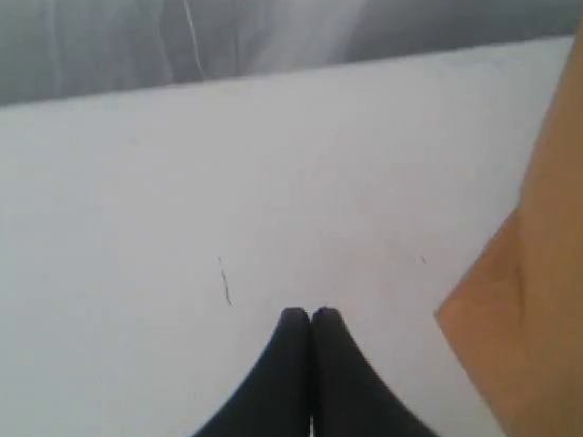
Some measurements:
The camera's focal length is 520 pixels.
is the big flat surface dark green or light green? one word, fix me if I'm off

White

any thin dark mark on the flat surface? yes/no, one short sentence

Yes, there's a thin dark squiggly mark on it.

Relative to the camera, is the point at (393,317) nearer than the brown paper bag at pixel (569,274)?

no

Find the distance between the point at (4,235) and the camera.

0.415 metres

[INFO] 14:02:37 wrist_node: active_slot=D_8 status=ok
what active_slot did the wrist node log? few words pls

active_slot is D_8

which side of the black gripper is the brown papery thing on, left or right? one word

Right

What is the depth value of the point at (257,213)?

0.432 metres

